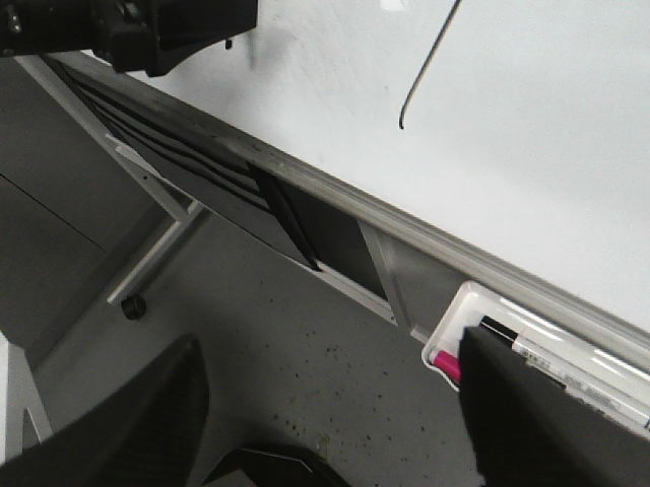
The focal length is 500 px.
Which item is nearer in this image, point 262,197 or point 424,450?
point 262,197

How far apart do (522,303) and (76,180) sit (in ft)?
3.65

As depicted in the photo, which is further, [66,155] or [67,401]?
[67,401]

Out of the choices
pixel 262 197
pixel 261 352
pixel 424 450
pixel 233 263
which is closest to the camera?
pixel 262 197

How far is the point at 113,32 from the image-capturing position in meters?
0.24

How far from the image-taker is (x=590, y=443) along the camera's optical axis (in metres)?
0.07

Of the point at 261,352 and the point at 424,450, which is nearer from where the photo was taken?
the point at 424,450

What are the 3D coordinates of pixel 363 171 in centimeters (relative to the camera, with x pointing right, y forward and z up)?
(2.3, 32.9, 4.0)

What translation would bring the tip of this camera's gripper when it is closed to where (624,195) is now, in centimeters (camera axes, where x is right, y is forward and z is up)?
(13.9, 12.1, 5.0)

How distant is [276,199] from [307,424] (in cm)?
69.3

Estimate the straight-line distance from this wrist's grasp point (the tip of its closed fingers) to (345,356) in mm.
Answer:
1084

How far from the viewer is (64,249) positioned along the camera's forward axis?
122.5 centimetres

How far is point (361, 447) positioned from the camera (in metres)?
1.06

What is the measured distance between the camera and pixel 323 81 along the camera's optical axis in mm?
327

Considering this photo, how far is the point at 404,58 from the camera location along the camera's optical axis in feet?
0.94

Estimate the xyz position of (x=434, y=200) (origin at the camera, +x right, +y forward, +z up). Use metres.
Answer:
(0.064, 0.302, 0.020)

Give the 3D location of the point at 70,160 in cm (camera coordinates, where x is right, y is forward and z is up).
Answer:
(-56.9, 110.5, 15.9)

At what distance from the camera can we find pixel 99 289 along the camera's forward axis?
4.492ft

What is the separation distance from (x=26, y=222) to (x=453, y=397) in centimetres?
100.9

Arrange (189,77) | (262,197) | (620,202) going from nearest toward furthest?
(620,202) < (189,77) < (262,197)

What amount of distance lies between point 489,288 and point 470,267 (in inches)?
0.63

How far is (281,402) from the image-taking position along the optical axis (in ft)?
3.80

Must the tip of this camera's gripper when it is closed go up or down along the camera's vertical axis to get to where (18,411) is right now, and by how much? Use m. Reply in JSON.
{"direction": "down", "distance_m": 0.142}

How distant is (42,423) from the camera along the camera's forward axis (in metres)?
0.51

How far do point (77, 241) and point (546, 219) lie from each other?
1225 millimetres

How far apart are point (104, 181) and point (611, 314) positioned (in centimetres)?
117.2

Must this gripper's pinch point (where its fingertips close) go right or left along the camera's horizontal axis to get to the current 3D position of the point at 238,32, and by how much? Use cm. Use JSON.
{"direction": "left", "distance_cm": 5.9}
